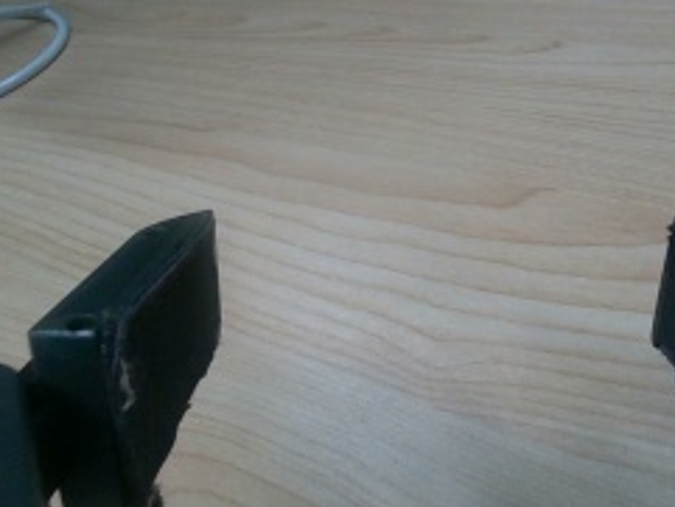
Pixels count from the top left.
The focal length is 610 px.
Question: How do pixel 530,474 and pixel 379,96 compare, which is closer to the camera? Tell me briefly.
Answer: I'd say pixel 530,474.

Question: Compute the depth of pixel 466,298 in camera coordinates. Tell me briefly.
Answer: Pixel 466,298 sits about 16.7 cm away.

Question: Say whether pixel 351,351 sits closer to the lens than pixel 348,119 does.
Answer: yes

Question: Along the viewing direction, how far away is pixel 407,371? Tell me briefly.
Answer: Pixel 407,371 sits about 15.5 cm away.

Question: How far into the scene is pixel 418,261, counting from the camera? Tell me briefly.
Answer: It's roughly 18.1 cm from the lens.

